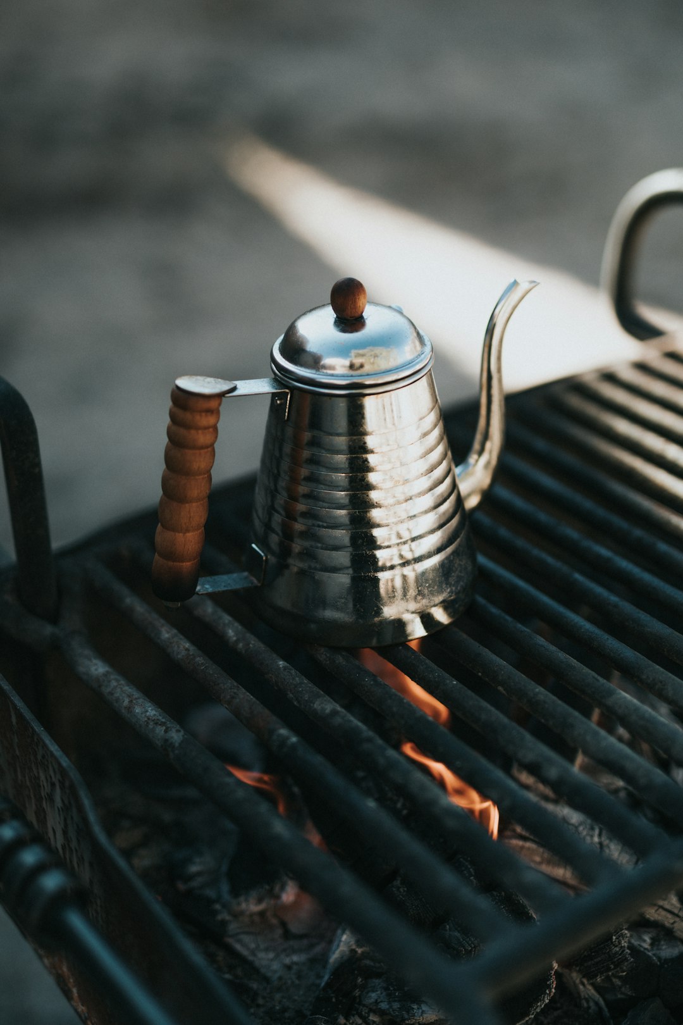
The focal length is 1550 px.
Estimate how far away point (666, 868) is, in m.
0.761
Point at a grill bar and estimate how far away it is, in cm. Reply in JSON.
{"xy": [423, 737], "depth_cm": 86.0}
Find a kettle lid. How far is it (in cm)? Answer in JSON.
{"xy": [350, 345], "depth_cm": 84.4}
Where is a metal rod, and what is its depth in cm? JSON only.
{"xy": [309, 767], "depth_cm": 84.4}
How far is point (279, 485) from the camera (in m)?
0.893
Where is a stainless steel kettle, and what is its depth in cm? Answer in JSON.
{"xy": [343, 478], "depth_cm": 86.9}
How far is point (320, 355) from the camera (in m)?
0.845
